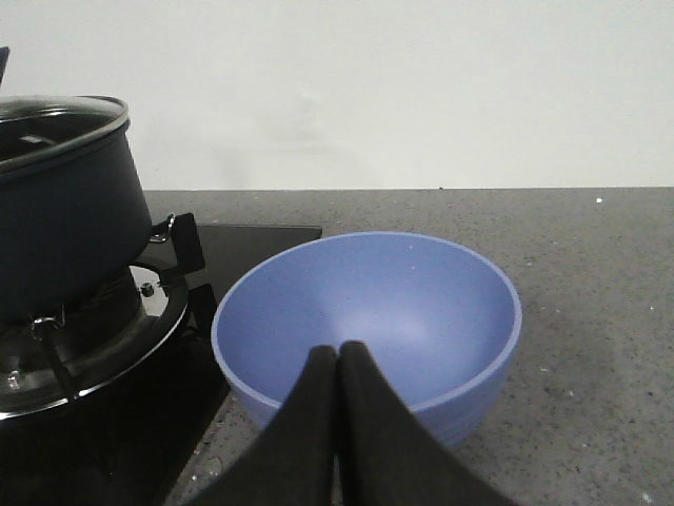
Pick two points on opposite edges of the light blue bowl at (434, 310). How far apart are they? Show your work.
Physical size ≈ 13.9 cm
Edges: (215, 317), (514, 348)
Size in the image = √((514 − 215)² + (348 − 317)²) = 301 px
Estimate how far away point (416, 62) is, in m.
0.508
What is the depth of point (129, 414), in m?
0.303
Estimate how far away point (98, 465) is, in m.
0.272
